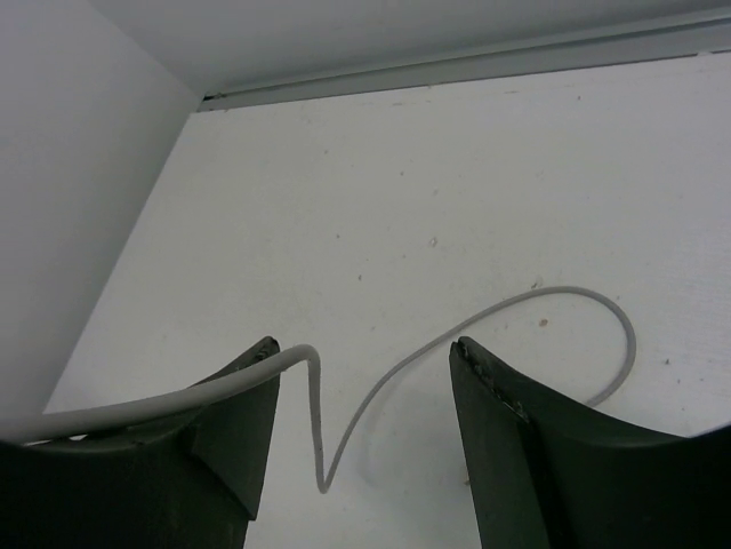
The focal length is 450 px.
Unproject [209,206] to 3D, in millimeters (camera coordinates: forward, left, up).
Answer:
(545, 197, 86)

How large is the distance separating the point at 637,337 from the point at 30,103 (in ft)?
2.429

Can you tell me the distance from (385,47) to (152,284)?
391mm

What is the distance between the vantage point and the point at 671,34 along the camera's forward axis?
0.334 m

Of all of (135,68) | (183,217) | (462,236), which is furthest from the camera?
(135,68)

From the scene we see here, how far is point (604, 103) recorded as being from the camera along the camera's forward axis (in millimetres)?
328

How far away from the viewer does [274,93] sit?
23.11 inches

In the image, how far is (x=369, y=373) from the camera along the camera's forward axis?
343 millimetres

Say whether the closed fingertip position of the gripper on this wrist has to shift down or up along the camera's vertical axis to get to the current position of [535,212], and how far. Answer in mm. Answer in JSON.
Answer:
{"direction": "up", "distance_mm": 70}

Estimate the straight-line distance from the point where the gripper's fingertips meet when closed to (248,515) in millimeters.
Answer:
60

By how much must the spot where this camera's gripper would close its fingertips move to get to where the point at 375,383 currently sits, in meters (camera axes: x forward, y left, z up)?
(0.187, -0.005, -0.056)

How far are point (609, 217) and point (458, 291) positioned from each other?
0.111 m

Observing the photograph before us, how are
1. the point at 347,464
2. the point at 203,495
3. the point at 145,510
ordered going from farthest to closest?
the point at 347,464, the point at 203,495, the point at 145,510

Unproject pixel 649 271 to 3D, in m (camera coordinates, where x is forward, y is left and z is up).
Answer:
(0.270, -0.169, 0.004)

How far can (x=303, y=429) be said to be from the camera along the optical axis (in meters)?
0.353

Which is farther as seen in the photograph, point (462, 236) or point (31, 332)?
point (31, 332)

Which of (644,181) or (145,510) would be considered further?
(644,181)

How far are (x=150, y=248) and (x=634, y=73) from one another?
55.3 centimetres

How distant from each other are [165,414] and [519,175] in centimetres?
31.6

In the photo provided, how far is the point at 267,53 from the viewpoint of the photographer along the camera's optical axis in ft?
1.938

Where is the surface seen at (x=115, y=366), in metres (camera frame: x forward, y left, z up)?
(0.520, 0.298, -0.104)

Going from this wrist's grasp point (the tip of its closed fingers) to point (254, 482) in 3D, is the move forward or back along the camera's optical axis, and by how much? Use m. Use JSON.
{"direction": "back", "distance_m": 0.033}

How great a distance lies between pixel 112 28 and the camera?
65.2 cm

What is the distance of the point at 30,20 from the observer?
578 millimetres

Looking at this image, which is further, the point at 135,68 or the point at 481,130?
the point at 135,68

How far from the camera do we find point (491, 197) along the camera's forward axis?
0.346m

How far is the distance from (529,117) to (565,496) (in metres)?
0.348
